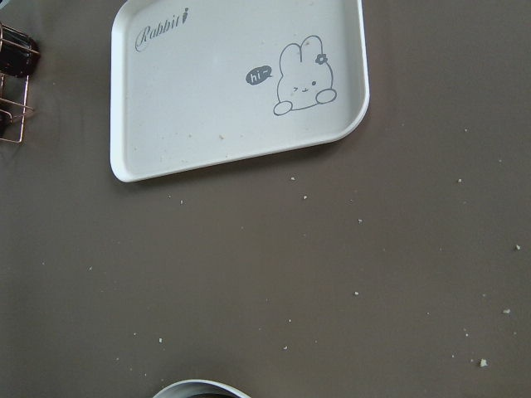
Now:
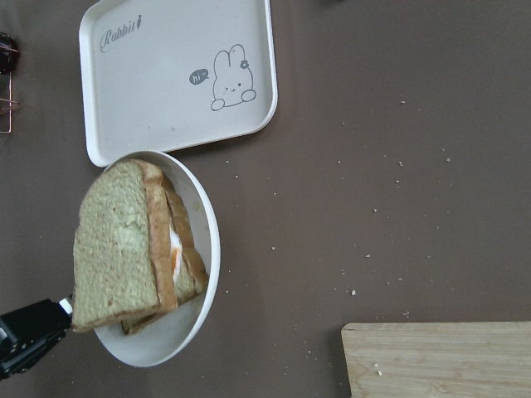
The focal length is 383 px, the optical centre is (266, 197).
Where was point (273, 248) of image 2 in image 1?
[356, 293]
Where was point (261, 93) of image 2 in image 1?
[345, 93]
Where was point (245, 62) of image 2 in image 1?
[322, 56]
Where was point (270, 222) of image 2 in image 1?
[353, 258]
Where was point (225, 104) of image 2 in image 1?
[293, 108]
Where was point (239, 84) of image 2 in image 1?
[313, 83]
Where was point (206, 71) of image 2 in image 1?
[268, 69]
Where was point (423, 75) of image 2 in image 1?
out of view
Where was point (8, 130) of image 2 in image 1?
[19, 140]
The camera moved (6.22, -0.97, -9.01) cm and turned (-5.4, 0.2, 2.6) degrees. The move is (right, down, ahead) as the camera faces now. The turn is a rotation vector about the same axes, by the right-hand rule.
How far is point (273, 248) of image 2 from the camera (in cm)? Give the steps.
In image 1: (356, 293)
Lens distortion: small
Without the rotation = (356, 293) rotated by (5.4, -0.2, -2.6) degrees = (356, 251)
Shift in x = 356 - 273 = 83 px
Pixels from centre = 356 - 266 = 90 px
Depth = (focal length * move right - pixels from centre * move ahead) / shift = (383 * 6.22 - 90 * (-9.01)) / 83 = (2382.26 - (-810.9)) / 83 = 3193.16 / 83 = 38.5 cm
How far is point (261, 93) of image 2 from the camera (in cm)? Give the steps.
In image 1: (345, 93)
Lens distortion: small
Without the rotation = (345, 93) rotated by (5.4, -0.2, -2.6) degrees = (340, 50)
Shift in x = 340 - 261 = 79 px
Pixels from centre = 340 - 266 = 74 px
Depth = (focal length * move right - pixels from centre * move ahead) / shift = (383 * 6.22 - 74 * (-9.01)) / 79 = (2382.26 - (-666.74)) / 79 = 3049 / 79 = 38.6 cm
